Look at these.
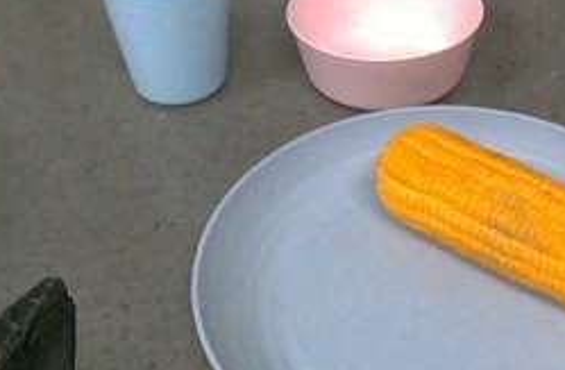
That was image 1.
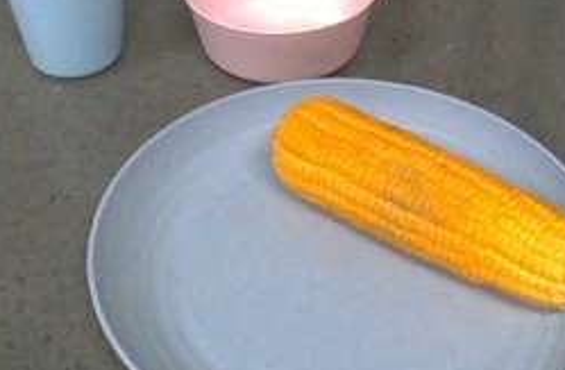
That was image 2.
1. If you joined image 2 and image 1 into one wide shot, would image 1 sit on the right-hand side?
no
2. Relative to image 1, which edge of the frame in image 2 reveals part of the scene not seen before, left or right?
right
